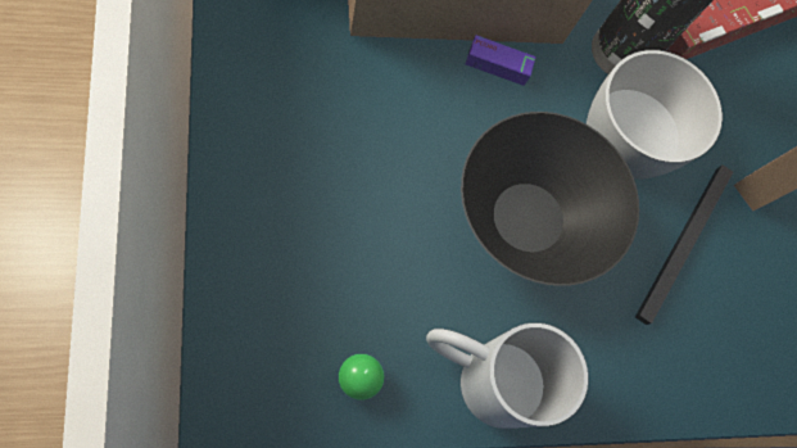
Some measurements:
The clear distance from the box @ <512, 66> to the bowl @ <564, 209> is 3 inches.
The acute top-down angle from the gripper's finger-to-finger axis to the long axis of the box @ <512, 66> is 18 deg.
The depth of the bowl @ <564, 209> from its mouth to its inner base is 2 inches.
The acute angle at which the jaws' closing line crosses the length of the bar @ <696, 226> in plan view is 55 deg.
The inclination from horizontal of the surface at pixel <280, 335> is 0 deg.
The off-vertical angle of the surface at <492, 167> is 41 deg.
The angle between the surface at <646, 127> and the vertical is 90 deg.
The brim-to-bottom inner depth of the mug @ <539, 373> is 3 inches.
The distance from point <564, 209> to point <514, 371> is 6 inches.
